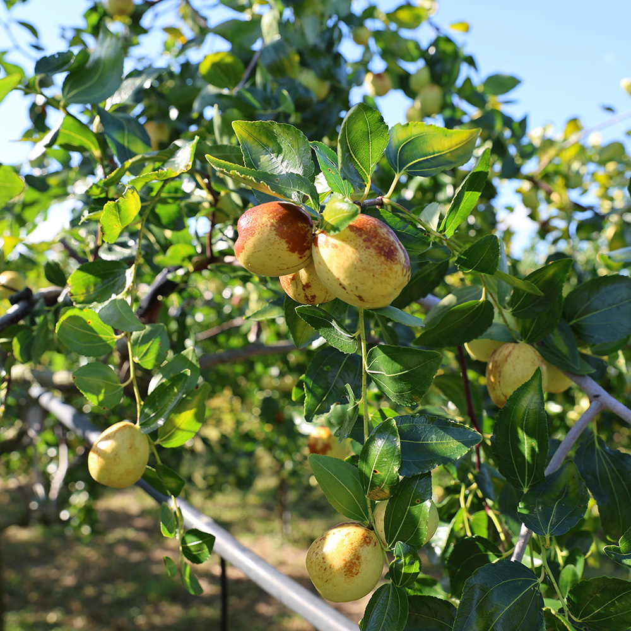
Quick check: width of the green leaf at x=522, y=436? Somewhere near 25 mm.
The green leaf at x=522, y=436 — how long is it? Estimated 56 mm.
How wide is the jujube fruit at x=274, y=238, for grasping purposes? That'd be about 34 mm.
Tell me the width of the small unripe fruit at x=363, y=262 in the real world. Around 34 mm, I'd say.
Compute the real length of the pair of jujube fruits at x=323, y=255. That's around 70 mm.
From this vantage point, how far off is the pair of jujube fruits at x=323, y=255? I'd estimate 288 mm.
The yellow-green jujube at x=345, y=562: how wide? Around 34 mm across.
